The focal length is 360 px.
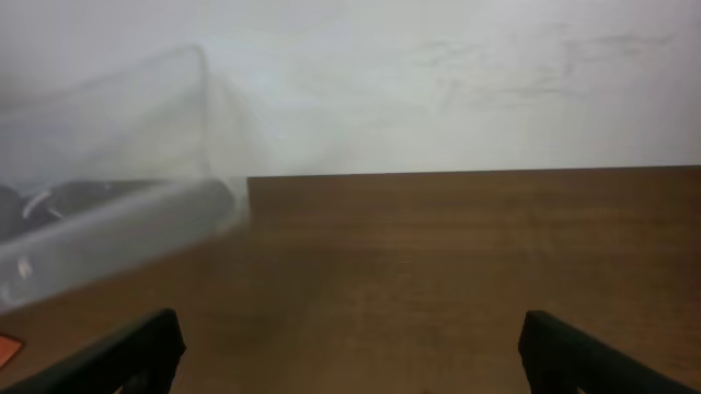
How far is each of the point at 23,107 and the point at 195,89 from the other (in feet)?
1.152

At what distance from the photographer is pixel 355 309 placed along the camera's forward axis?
42.8cm

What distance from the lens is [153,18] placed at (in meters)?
0.452

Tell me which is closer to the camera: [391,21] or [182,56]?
[391,21]

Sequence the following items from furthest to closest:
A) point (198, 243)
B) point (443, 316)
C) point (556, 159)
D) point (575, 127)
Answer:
point (198, 243) → point (556, 159) → point (575, 127) → point (443, 316)

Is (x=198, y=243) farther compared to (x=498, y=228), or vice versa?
(x=198, y=243)

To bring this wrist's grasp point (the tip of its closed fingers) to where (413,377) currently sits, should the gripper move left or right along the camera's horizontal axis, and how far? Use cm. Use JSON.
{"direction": "right", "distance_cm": 6.8}

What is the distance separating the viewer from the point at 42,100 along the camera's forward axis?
59.1cm

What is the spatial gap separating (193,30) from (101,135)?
313mm

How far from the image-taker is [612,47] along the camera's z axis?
0.389 m

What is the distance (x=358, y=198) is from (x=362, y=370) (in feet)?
0.829

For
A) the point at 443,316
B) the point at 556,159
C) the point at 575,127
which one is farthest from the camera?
the point at 556,159

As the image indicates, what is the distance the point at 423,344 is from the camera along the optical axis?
0.385m

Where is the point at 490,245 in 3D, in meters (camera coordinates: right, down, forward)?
(0.183, 0.064, 0.453)

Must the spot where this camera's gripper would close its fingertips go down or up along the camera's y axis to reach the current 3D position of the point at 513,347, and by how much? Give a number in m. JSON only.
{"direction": "down", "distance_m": 0.123}

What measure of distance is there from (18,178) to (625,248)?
1.112m

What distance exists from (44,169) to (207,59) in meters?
0.516

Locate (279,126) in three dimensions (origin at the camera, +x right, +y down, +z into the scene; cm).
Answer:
(-10.4, -10.7, 54.7)

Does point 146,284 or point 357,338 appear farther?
point 146,284

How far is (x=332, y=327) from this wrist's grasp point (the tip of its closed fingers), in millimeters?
344

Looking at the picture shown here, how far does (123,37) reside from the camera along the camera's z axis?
48.1 cm

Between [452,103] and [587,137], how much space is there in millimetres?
188

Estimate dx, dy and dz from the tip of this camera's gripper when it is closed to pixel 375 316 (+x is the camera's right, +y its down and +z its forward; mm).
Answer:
(33, 107, 322)

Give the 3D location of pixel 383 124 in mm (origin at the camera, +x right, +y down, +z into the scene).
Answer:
(53, -103, 513)

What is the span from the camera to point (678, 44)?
37.6cm

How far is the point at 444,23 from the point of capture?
1.312 feet

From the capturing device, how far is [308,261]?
0.490 meters
